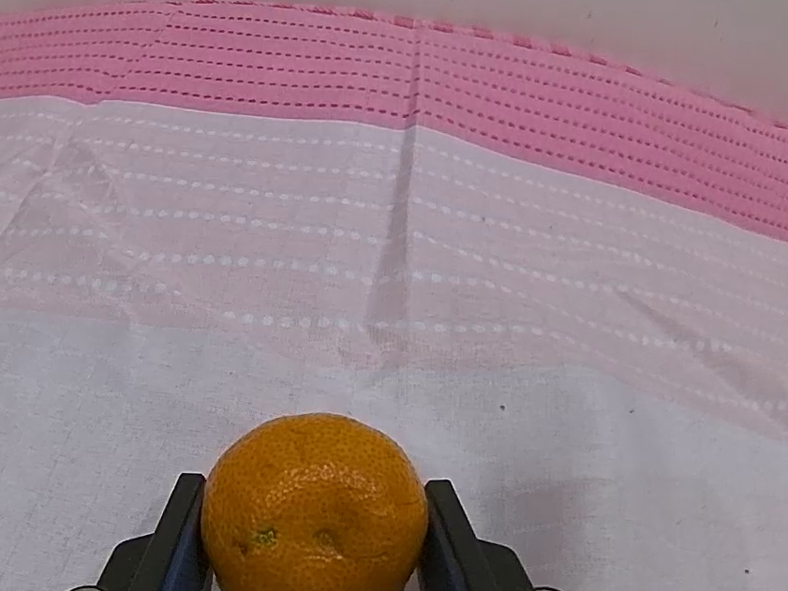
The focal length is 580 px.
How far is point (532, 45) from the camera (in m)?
0.308
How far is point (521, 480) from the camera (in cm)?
12.9
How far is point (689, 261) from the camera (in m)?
0.196
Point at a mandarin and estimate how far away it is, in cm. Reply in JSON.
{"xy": [313, 520], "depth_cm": 9.4}
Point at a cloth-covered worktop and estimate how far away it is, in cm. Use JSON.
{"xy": [222, 291], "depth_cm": 16.6}
